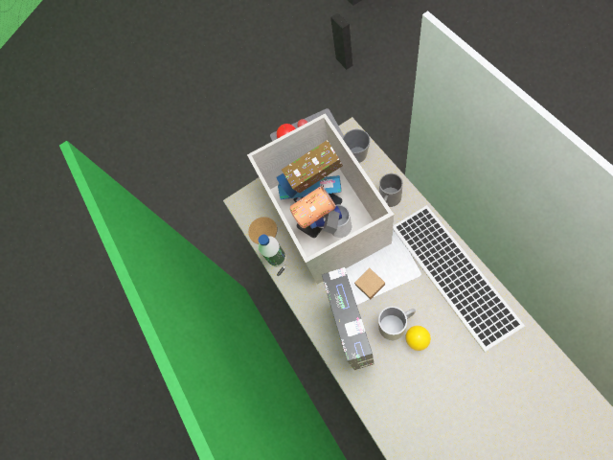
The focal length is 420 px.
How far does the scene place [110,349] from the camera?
2.186 meters

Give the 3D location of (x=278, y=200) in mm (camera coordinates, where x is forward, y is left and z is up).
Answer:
(1403, 94, 98)

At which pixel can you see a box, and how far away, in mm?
[348,319], 937 mm

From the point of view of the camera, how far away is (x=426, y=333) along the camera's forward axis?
3.669ft

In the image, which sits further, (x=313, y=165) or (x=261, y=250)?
(x=261, y=250)

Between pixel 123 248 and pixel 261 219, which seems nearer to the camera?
pixel 123 248

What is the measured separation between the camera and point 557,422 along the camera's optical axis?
3.434 ft

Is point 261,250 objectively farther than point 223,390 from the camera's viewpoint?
Yes

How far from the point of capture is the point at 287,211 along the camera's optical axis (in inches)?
54.41

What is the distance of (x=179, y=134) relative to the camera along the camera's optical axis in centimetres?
264.2

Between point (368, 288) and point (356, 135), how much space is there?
0.510 meters

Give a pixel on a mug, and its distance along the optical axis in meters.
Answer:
(391, 186), 1.345 meters

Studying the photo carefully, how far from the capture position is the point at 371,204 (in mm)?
1233

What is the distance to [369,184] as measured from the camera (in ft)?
3.704

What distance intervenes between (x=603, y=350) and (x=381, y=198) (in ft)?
3.500

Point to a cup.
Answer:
(357, 143)

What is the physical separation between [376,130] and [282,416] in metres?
1.701

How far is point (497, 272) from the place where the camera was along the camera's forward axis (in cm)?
189.5

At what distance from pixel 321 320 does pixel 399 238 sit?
343 mm

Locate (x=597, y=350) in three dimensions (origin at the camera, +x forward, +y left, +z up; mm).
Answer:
(1530, -1058, -438)
